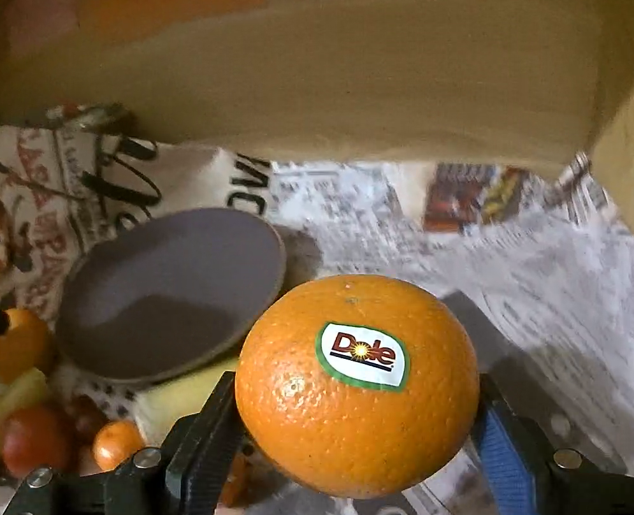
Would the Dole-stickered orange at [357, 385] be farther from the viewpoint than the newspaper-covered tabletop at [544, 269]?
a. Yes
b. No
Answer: b
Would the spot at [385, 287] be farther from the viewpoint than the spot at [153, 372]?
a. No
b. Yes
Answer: a
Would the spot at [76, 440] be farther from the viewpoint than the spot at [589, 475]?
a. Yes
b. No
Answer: a
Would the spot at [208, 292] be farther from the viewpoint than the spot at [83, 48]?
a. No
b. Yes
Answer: a
